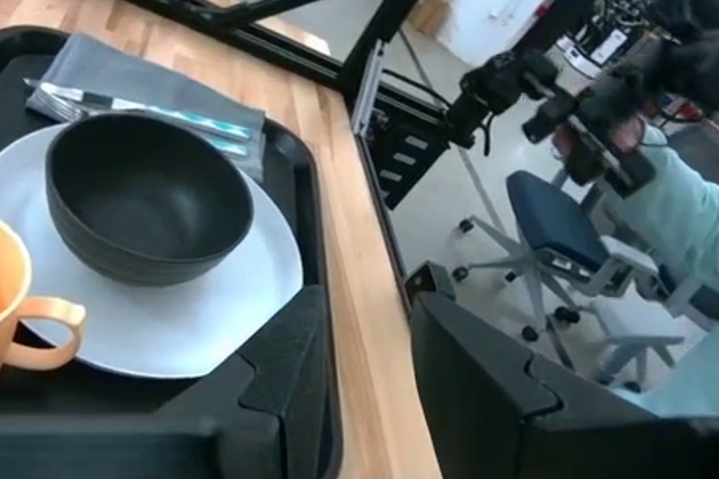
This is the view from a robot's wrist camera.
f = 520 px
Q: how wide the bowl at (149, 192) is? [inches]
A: 5.8
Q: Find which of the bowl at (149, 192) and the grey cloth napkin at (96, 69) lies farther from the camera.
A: grey cloth napkin
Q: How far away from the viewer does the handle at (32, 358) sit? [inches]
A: 12.0
